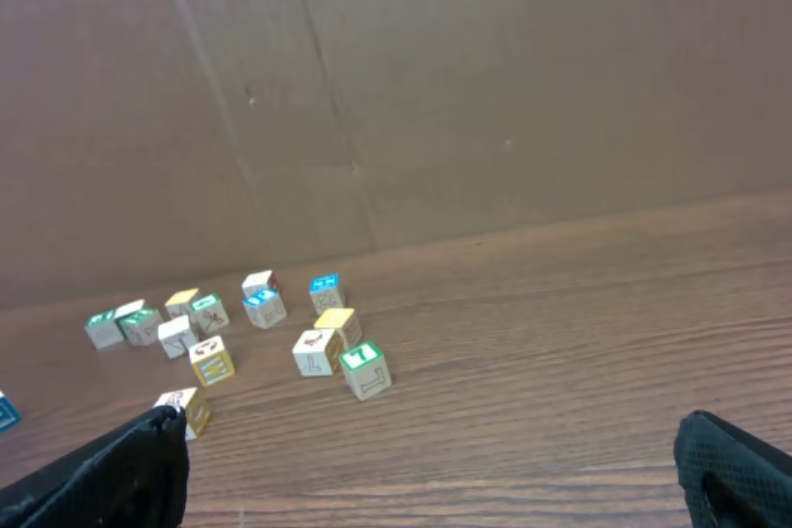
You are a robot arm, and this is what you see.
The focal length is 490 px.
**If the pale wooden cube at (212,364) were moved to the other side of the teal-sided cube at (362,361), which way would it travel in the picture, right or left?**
right

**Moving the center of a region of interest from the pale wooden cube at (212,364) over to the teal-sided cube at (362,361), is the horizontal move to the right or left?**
right

